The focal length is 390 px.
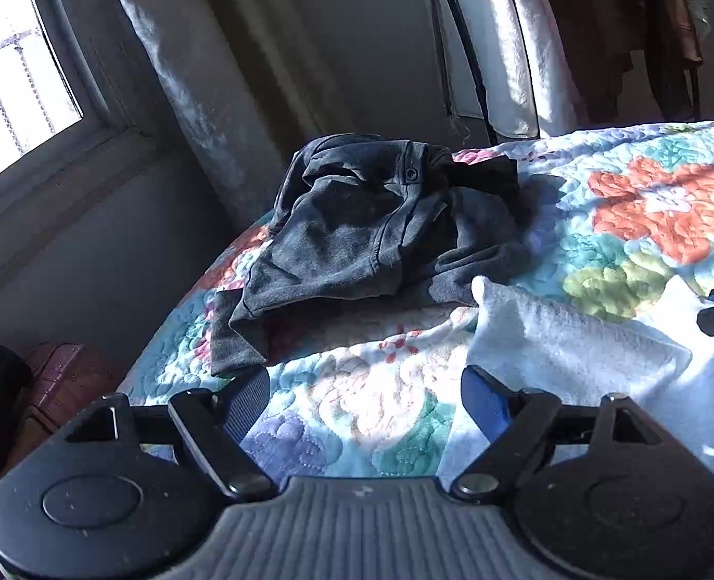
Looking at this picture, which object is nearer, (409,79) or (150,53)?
(150,53)

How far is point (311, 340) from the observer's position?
33.9cm

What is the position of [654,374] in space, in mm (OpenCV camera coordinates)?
(174, 51, 175)

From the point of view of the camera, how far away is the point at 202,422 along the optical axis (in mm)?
83

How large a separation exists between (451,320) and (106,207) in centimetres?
72.9

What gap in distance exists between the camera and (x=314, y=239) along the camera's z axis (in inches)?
13.39

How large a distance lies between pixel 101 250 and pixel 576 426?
2.662ft

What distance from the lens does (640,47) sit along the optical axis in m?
0.489

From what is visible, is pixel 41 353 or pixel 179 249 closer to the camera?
pixel 41 353

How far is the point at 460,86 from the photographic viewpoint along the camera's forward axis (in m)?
0.792

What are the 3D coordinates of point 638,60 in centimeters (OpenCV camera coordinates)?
(55.7, -44.9, 51.3)

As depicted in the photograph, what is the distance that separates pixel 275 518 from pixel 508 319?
0.684ft

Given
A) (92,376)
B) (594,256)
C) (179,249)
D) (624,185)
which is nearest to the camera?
(594,256)

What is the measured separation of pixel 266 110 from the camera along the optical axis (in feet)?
2.477

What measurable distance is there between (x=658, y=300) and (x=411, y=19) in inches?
33.36

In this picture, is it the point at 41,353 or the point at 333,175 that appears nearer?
the point at 333,175

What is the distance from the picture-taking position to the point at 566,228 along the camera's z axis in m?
0.315

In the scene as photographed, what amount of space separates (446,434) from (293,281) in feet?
0.541

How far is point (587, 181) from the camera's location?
35.2 centimetres

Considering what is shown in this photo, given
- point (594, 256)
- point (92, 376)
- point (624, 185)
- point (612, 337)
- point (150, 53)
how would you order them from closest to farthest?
point (612, 337) < point (594, 256) < point (624, 185) < point (92, 376) < point (150, 53)

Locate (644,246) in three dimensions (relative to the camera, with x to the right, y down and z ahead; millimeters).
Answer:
(239, -34, 257)

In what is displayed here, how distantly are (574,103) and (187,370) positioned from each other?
75.4 centimetres

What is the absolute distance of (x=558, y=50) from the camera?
528mm
